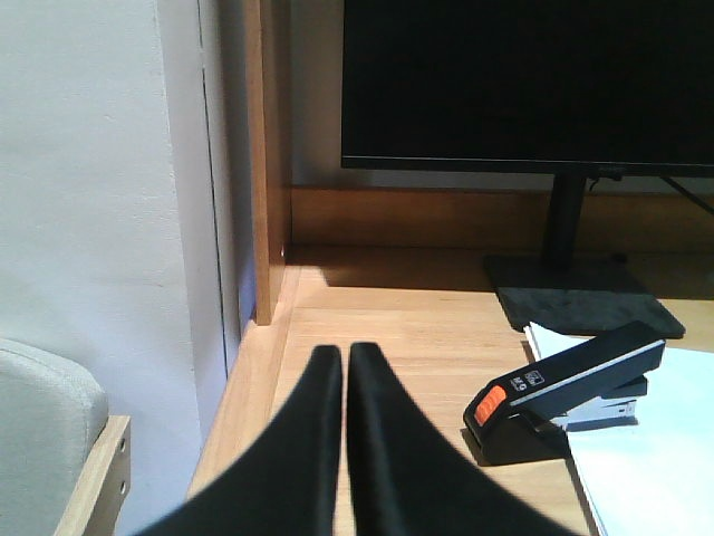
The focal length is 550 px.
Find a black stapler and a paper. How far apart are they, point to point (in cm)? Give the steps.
Black stapler: at (514, 418), depth ≈ 38.3 cm
Paper: at (645, 474), depth ≈ 37.9 cm
Difference in the image plane ≈ 9.6 cm
Depth difference = 38.3 - 37.9 = 0.4 cm
Straight-line distance = sqrt(difference in the image plane^2 + depth difference^2) = sqrt(9.6^2 + 0.4^2) = 9.6 cm
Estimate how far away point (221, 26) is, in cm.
58.5
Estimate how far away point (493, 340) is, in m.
0.54
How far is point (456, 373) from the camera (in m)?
0.49
